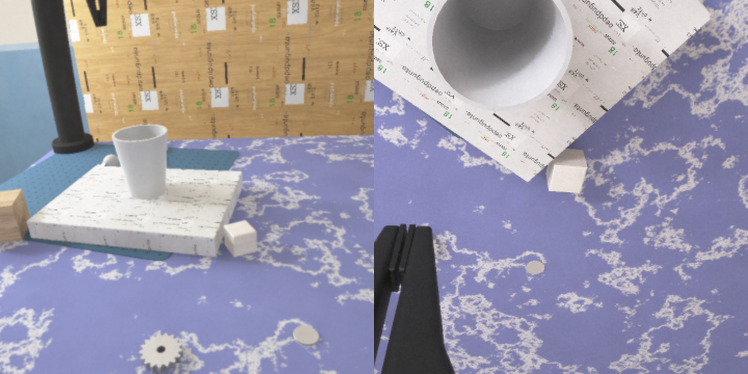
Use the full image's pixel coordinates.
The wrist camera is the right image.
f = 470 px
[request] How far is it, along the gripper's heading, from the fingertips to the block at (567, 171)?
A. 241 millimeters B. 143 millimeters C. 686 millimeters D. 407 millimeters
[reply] A
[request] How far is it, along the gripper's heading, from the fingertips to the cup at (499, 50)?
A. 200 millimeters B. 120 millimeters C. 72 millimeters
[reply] A
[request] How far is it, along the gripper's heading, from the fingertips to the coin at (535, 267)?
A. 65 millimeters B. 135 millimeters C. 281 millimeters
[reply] C
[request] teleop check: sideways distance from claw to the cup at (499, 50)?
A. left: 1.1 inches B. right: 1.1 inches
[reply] B
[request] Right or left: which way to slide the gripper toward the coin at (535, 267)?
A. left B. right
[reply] B
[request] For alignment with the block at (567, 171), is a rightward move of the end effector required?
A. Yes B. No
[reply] A
